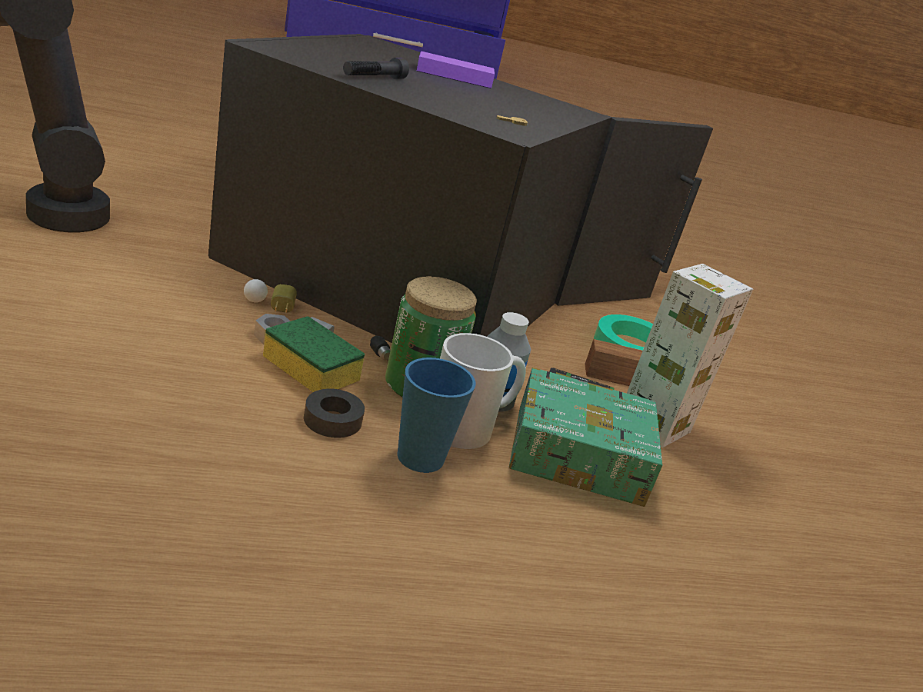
Query: Distance of the cup near (431, 411) from the lens, in inches?
Result: approximately 29.9 in
Query: Which is closest to the camera between point (816, 79) and the ball near (255, 291)?
Result: the ball near (255, 291)
Query: How far from the camera would you say point (698, 487) is, in inches?
Result: approximately 35.0 in
Query: what is distance of the block near (455, 69) to the camera
Measure in inches.
Result: approximately 42.1 in
Query: Can you tell me whether the jar near (428, 323) or point (231, 184) is closer to the camera?
Result: the jar near (428, 323)
Query: Estimate the distance that separates the jar near (428, 323) and the block near (455, 69). Measure in inches.
Result: approximately 15.9 in
Query: Distance of point (658, 169) from the lens, in inches?
Result: approximately 46.6 in
Query: Which one is more in the foreground, point (857, 177) or point (498, 317)?
Result: point (498, 317)
